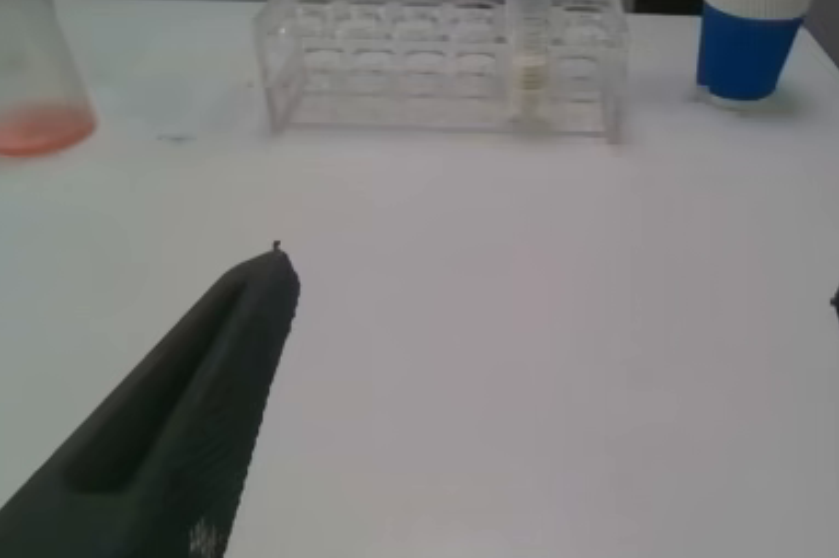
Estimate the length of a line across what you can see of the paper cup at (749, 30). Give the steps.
Real size ≈ 6.6 cm
Edges: (701, 26), (797, 34)
Size in pixels = sqrt((797 - 701)^2 + (34 - 26)^2) = 96 px
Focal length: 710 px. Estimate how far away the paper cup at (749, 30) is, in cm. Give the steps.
Depth = focal length * real size / size in pixels = 710 * 6.6 / 96 = 48.8 cm
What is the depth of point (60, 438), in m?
0.293
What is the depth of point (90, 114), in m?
0.475
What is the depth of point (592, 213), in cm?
41.9
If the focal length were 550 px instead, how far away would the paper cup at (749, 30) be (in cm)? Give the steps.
Depth = focal length * real size / size in pixels = 550 * 6.6 / 96 = 37.8 cm
